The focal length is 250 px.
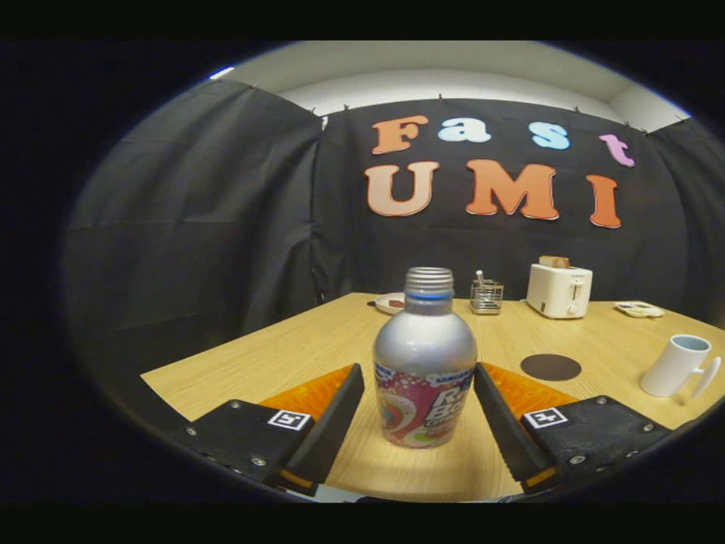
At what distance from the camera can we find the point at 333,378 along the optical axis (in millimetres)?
128

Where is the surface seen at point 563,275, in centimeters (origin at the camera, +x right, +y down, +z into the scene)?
(44.5, 0.4, 42.3)

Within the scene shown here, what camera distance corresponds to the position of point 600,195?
21.47 inches

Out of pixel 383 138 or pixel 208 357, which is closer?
pixel 208 357

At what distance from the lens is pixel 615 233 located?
52.6cm

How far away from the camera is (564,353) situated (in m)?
0.28

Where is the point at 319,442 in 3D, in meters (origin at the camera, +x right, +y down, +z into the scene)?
(-0.020, 0.071, 0.070)

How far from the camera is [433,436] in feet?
0.44

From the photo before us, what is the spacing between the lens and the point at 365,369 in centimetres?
31.3

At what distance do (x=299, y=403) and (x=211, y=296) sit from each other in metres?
0.81

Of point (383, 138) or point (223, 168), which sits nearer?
point (223, 168)

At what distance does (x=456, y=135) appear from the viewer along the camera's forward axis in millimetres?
814

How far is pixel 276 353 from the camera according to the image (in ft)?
1.17

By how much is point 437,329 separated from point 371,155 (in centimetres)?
108.2

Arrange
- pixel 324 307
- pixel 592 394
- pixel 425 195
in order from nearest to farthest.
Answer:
pixel 592 394 → pixel 324 307 → pixel 425 195

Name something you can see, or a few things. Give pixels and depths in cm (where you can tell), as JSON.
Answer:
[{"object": "dark round coaster", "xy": [550, 367], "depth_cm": 25.2}, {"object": "white toaster", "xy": [559, 290], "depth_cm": 43.2}, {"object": "silver bottle", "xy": [424, 355], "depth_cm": 11.8}, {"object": "small dish", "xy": [639, 308]}, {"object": "wooden table", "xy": [276, 347], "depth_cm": 38.2}, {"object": "wire utensil rack", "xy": [485, 297]}]

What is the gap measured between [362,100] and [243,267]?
125.0 centimetres

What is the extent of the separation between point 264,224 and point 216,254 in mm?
257
